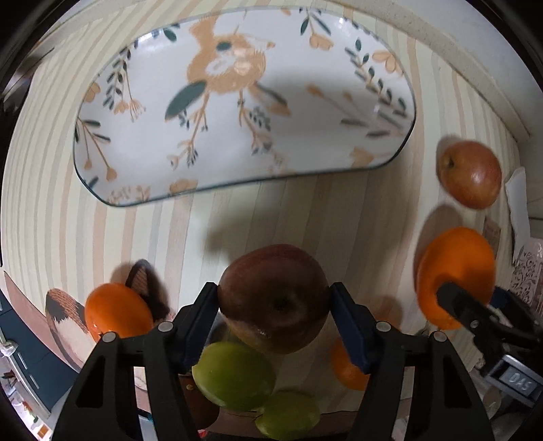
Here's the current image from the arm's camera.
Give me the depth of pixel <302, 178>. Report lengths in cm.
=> 12.5
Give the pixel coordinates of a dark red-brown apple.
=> <275, 271>
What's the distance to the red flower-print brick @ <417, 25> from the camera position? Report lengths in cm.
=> Not in this picture
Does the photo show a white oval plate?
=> Yep
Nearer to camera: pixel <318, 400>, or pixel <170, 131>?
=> pixel <170, 131>
